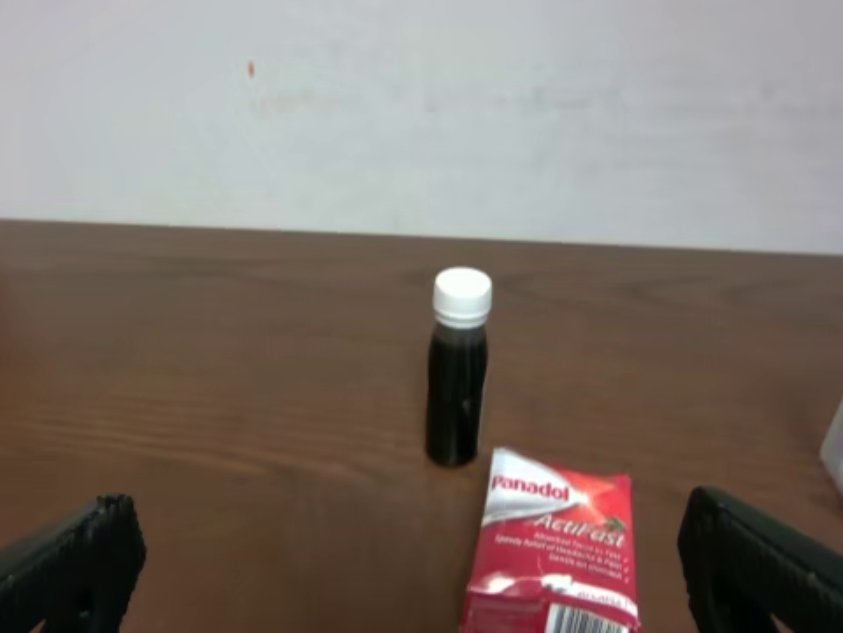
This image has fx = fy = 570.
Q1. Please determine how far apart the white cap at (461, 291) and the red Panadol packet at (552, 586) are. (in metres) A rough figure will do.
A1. 0.14 m

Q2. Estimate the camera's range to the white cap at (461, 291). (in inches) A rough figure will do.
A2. 11 in

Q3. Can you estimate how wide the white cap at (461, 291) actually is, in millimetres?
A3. 28 mm

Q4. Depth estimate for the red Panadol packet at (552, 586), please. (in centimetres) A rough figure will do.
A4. 23 cm

